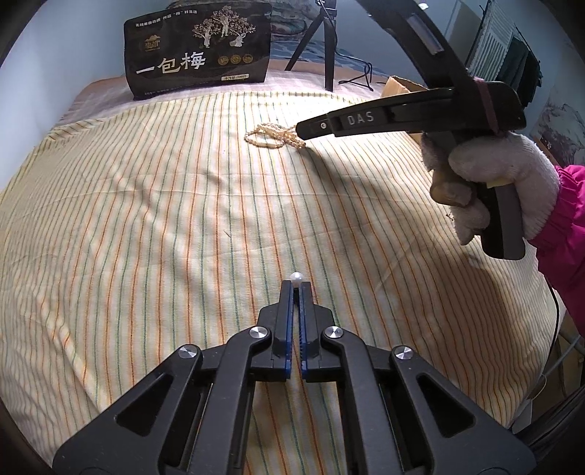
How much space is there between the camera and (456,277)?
5.95 inches

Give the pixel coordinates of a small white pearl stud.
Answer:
(296, 276)

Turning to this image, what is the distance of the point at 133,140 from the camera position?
0.603 feet

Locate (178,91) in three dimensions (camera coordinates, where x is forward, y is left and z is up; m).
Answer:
(0.276, 0.184, 0.224)

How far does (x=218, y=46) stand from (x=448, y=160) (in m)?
0.357

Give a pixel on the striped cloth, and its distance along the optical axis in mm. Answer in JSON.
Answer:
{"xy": [146, 219], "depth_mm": 136}

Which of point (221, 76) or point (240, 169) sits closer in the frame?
point (240, 169)

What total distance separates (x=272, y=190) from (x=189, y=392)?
0.480ft

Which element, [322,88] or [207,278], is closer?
[207,278]

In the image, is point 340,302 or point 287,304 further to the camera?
point 340,302

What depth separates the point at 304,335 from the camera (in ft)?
0.261

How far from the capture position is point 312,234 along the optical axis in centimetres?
15.4

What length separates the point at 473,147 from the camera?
0.286ft

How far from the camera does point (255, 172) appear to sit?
18.1cm

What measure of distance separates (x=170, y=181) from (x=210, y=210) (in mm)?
49

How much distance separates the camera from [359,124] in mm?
115

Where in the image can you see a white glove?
[505,172]

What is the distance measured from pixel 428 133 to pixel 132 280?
0.216 meters

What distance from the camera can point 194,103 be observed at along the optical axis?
0.243m

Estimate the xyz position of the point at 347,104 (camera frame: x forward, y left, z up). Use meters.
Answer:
(0.305, -0.085, 0.197)
